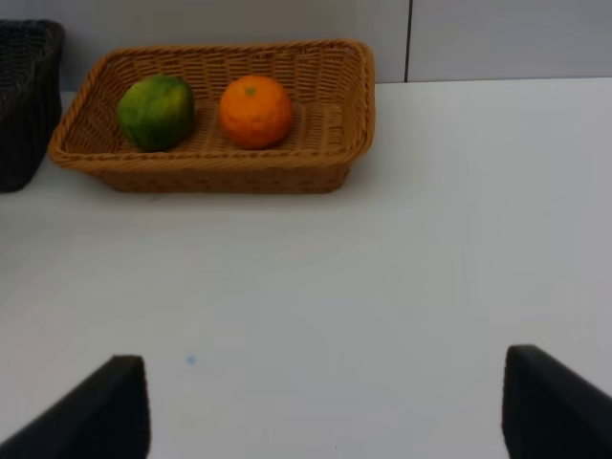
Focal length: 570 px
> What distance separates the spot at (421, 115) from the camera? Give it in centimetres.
~62.5 cm
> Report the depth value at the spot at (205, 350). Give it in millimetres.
~437 mm
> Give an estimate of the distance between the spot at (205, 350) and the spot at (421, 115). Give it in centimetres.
~35.0 cm
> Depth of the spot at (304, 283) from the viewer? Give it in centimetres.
~47.5 cm
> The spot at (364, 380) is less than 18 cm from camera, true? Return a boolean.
False
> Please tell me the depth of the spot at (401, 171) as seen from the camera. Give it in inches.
~22.2 in
